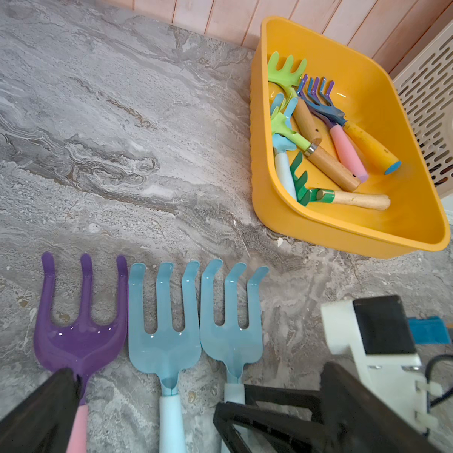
Q: Tell me the along-axis distance from the gripper's tips to the pale blue hand rake at (165, 351). [centimeters] Just the number.
A: 9.0
Q: How far left or right of the fingertips is the pale blue hand rake at (165, 351)? [centimeters] Just the number. Count right as positive.
A: -2.8
